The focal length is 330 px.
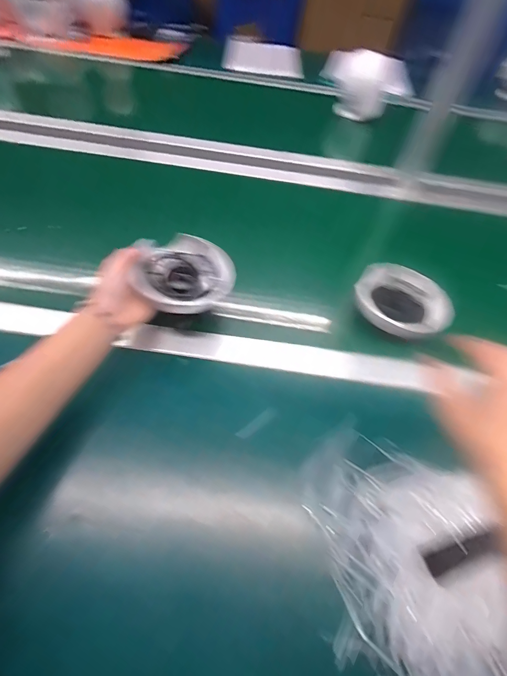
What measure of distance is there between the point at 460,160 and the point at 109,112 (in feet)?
4.259

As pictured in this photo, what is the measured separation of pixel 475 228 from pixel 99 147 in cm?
85.9

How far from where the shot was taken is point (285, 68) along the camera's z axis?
1136 mm

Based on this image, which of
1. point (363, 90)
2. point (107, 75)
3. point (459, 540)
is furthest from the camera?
point (107, 75)

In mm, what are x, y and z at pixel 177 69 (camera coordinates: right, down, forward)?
(-268, -950, 1183)

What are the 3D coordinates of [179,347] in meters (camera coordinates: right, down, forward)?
(-0.101, 0.013, 0.457)

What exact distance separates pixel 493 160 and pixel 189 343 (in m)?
1.153

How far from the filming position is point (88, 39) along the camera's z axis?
1066mm

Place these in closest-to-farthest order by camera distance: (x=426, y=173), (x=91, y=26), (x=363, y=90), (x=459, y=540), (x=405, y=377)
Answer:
(x=459, y=540) < (x=405, y=377) < (x=426, y=173) < (x=363, y=90) < (x=91, y=26)

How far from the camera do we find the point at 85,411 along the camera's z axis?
382mm

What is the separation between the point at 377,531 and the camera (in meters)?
0.323

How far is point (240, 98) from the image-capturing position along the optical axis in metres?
1.476

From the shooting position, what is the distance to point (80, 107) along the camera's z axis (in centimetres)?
125.3

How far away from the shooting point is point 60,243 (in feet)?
3.148

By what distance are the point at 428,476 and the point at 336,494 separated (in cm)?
10.0

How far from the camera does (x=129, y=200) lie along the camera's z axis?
909mm

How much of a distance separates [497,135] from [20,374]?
1336mm

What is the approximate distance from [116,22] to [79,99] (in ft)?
0.926

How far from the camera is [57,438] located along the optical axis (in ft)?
1.203

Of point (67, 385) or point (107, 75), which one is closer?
point (67, 385)

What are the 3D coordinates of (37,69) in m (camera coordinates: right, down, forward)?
(-0.670, -0.835, 1.040)

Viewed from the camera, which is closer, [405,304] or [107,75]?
[405,304]

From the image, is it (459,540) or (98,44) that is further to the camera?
(98,44)
